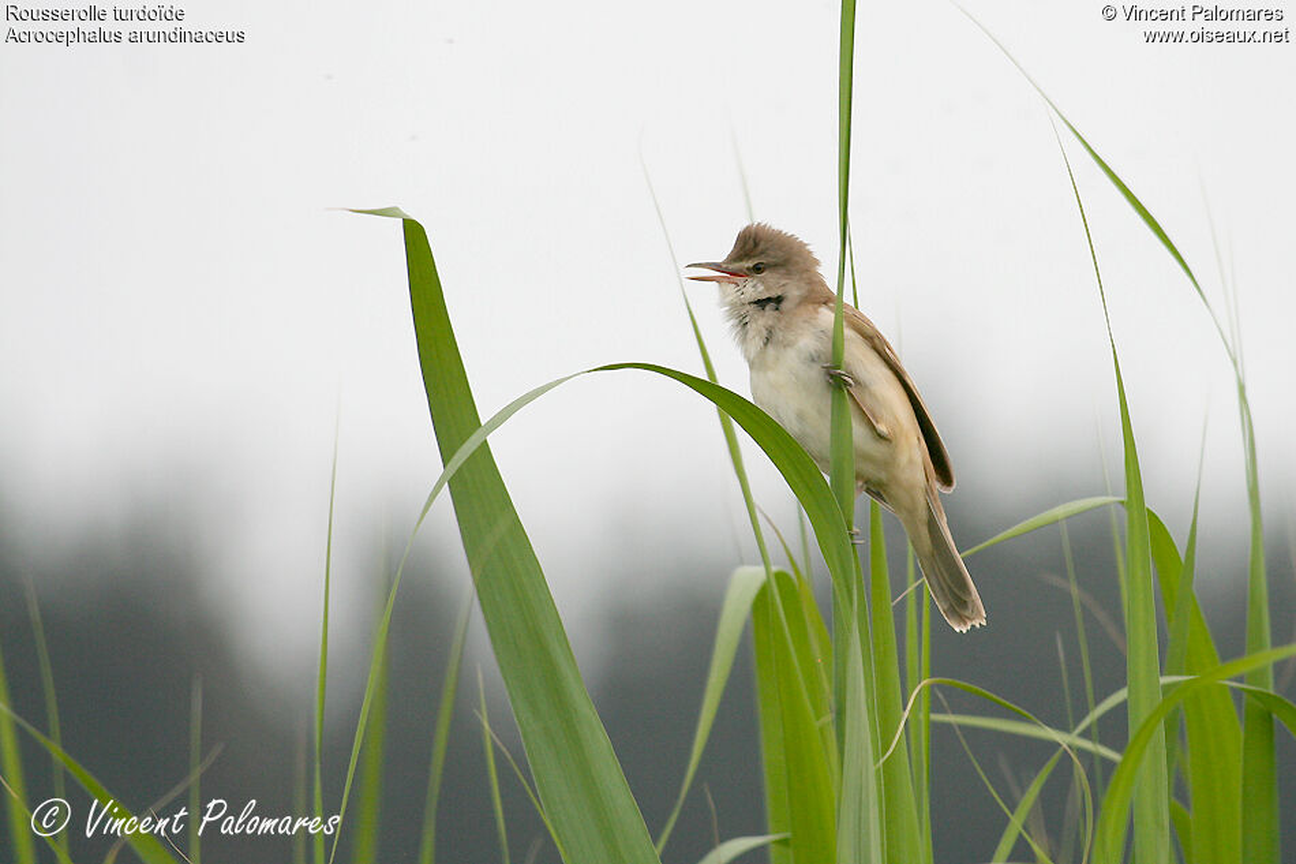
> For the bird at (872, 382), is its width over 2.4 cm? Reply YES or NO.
YES.
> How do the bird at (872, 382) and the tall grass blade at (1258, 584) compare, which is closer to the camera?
tall grass blade
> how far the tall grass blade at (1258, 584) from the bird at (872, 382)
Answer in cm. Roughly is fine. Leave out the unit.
16
